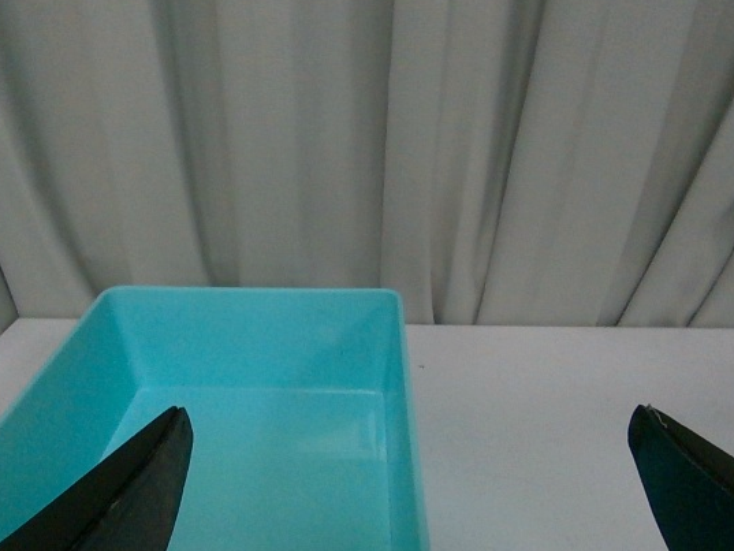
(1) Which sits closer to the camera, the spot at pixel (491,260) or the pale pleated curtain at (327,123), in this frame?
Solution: pale pleated curtain at (327,123)
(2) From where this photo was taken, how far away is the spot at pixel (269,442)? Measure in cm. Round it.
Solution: 43
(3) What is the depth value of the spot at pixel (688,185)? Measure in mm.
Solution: 524
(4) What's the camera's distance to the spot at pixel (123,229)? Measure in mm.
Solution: 506
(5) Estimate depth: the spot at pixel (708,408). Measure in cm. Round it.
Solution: 49
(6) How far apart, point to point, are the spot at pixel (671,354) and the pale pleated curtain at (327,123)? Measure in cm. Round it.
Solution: 41
